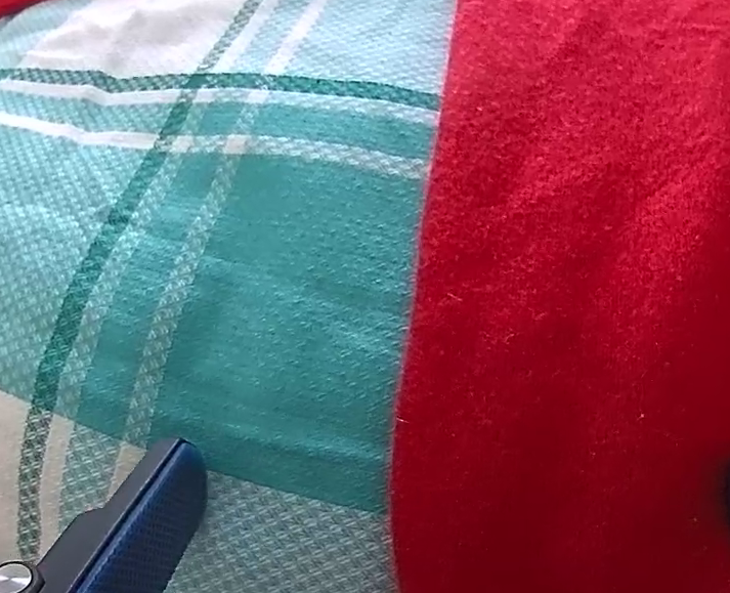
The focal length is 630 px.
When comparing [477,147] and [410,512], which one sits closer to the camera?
[410,512]

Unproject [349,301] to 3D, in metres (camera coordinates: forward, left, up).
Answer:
(0.121, 0.003, -0.001)

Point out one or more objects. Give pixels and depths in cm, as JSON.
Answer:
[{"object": "red sweater", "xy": [727, 244], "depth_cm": 11.1}]

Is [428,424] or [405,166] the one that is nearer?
[428,424]

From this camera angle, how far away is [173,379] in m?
0.117

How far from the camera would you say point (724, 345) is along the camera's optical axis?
0.102m

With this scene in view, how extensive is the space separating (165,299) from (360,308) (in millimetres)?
40

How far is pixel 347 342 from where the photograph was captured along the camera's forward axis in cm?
11.7

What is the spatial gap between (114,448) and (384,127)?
0.298ft

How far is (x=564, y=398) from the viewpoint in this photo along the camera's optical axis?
0.102 meters

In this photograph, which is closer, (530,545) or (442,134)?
(530,545)

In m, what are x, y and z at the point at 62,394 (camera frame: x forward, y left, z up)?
(0.117, 0.062, -0.020)

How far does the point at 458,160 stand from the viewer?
12.9 centimetres

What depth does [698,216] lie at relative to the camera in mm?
115

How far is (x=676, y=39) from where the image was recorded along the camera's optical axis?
147 millimetres

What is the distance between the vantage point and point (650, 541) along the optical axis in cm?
9.2

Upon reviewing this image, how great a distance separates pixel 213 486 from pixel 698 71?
14.9 cm

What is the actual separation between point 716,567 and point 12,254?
15.7 cm
